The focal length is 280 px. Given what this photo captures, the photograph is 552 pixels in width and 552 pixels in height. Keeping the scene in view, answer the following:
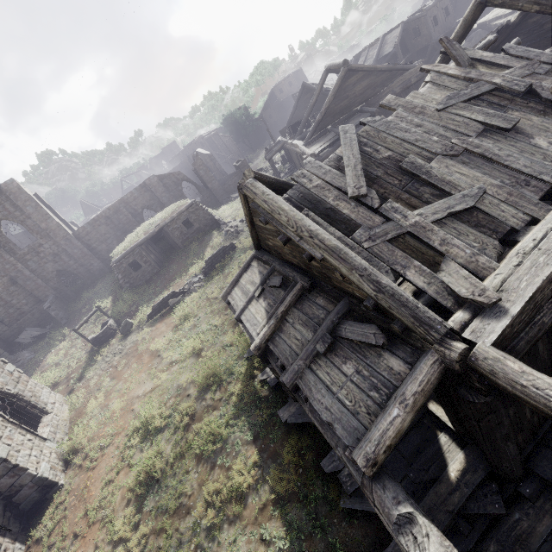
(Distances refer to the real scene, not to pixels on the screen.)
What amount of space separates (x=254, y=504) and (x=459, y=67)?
41.4ft

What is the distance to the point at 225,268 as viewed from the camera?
19219mm

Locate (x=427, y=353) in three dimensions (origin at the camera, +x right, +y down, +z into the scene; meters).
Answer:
(2.41, 1.23, 4.39)

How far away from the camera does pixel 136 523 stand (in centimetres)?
849

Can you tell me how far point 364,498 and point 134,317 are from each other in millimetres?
18287

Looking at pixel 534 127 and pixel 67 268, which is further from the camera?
pixel 67 268

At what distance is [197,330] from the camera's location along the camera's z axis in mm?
15734

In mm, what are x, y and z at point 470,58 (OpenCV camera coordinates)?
(4993, -5591, 7086)

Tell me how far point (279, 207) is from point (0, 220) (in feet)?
99.5

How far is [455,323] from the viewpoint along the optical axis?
4371 millimetres

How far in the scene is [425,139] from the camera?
6.24 meters

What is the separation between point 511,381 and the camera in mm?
3551

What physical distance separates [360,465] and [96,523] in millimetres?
10249

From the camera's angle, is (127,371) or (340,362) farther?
(127,371)

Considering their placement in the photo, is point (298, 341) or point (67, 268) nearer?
point (298, 341)

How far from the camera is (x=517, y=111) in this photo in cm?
601

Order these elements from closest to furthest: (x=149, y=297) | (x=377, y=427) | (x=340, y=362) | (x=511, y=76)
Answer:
1. (x=377, y=427)
2. (x=340, y=362)
3. (x=511, y=76)
4. (x=149, y=297)

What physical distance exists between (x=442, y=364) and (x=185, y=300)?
16652mm

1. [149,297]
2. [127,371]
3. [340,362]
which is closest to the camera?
[340,362]

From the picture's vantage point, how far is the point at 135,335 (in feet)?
59.5

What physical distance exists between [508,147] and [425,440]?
6522 millimetres

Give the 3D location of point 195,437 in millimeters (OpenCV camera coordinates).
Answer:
(-2952, 5919, 10102)

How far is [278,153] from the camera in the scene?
4862 centimetres
